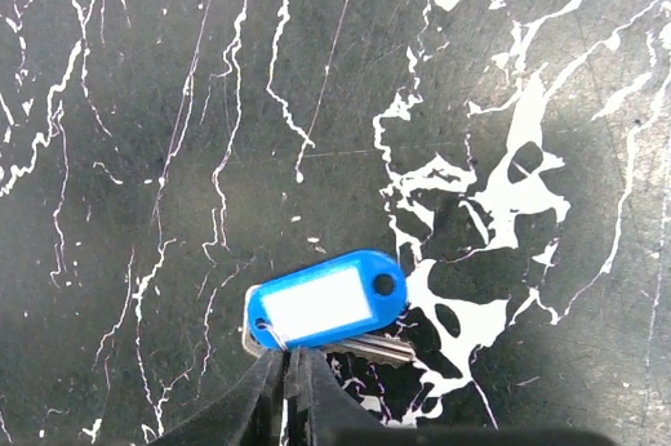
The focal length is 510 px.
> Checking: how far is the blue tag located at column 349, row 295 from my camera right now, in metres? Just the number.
0.130
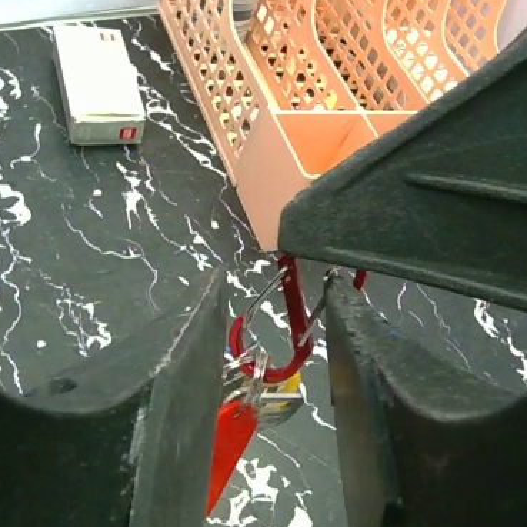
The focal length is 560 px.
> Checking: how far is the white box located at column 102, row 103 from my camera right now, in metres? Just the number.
0.423
